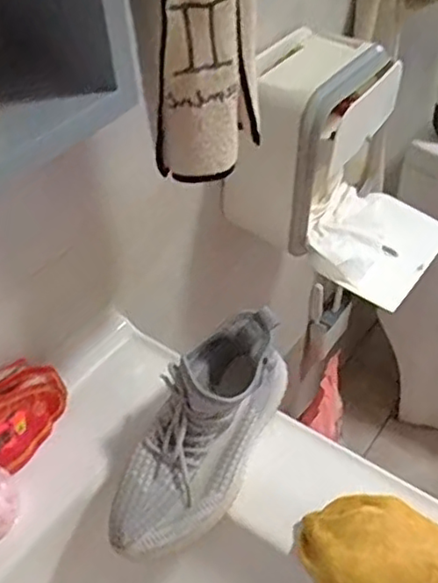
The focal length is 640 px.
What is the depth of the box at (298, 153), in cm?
80.4
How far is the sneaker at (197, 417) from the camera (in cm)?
57.8
